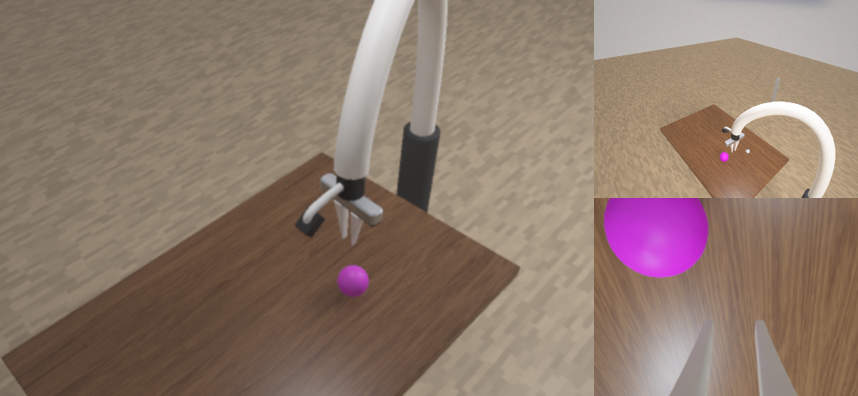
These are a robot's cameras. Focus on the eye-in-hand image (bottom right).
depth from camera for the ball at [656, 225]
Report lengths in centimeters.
about 12.4 cm

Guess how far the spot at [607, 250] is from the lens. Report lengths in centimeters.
about 19.2 cm

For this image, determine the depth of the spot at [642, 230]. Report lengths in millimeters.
about 124 mm

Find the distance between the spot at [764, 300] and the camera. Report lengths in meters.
about 0.211 m

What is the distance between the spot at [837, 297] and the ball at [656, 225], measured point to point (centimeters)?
about 15.3 cm

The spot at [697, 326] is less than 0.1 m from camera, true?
no

